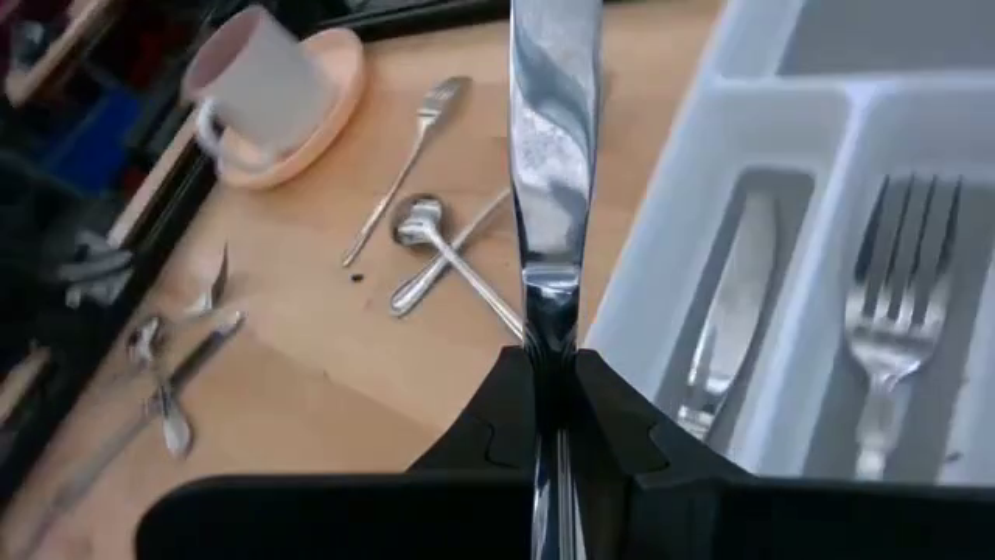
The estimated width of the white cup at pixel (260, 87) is 118 millimetres.
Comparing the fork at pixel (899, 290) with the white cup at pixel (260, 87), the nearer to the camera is the fork.
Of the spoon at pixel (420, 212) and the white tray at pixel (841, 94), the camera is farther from the spoon.
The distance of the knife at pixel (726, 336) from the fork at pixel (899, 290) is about 60 millimetres.
